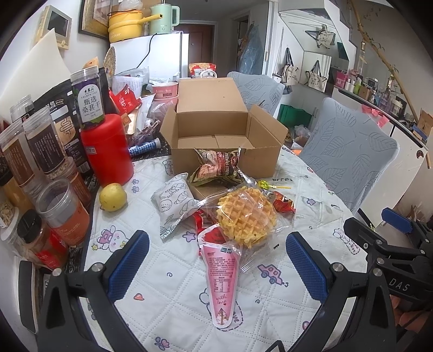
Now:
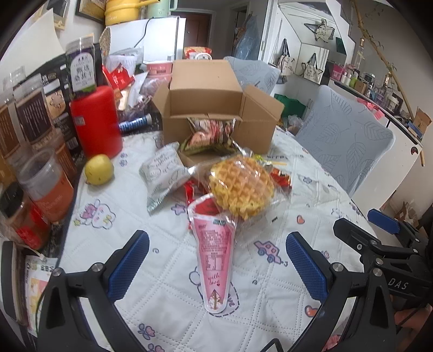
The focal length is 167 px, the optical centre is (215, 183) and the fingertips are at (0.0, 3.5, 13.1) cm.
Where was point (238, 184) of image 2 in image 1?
[242, 217]
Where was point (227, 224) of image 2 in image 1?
[233, 252]
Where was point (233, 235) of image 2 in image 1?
[239, 262]
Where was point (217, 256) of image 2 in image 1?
[224, 280]
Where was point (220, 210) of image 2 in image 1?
[227, 239]
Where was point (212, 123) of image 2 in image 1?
[218, 155]
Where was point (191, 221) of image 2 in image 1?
[201, 249]
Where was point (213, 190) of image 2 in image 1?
[220, 222]
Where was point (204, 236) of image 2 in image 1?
[213, 262]
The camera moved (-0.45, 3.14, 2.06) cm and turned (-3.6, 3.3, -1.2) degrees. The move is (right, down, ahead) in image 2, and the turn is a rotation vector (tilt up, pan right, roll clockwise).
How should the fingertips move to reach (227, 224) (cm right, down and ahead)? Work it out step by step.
Match in image 1: (233, 252)
Lens distortion: too large to triangulate
Depth by eye ≈ 20.5 cm
Right of the camera ≈ 1.5 cm
Down from the camera ≈ 5.2 cm
From the fingertips = (right, down, depth) - fingertips = (1.5, 5.2, 20.5) - (0.0, 3.5, 13.1) = (1.5, 1.7, 7.4) cm
Between the fingers? no
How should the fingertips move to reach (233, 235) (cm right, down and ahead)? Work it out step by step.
Match in image 1: (239, 262)
Lens distortion: too large to triangulate
Depth by eye ≈ 20.0 cm
Right of the camera ≈ 2.3 cm
Down from the camera ≈ 6.6 cm
From the fingertips = (right, down, depth) - fingertips = (2.3, 6.6, 20.0) - (0.0, 3.5, 13.1) = (2.3, 3.1, 6.9) cm
Between the fingers? no
